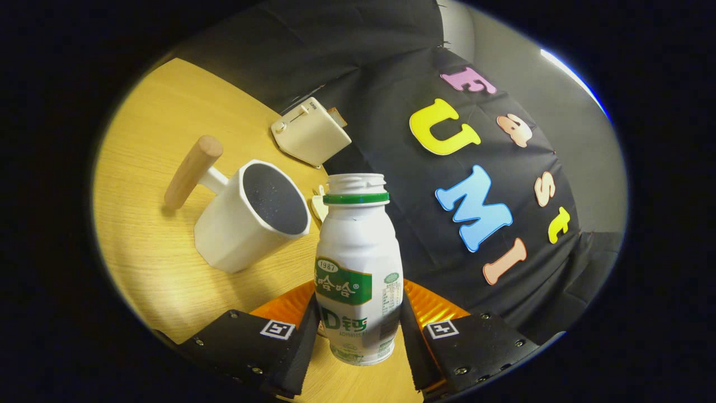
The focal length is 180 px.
### Point (x=325, y=323) is how far from the camera?
I'd say 10.6 cm.

### Give me the range from the camera to point (x=371, y=313).
Close to 9.2 cm.

### For this image, determine the depth of point (x=228, y=132).
About 25.8 cm from the camera.

### Find the depth of point (x=312, y=248).
Point (x=312, y=248) sits about 31.9 cm away.

### Which has the larger distance to the camera, point (x=306, y=193) or point (x=450, y=178)?
That's point (x=450, y=178).

### Depth reading at point (x=386, y=122)?
The camera is 71.4 cm from point (x=386, y=122).

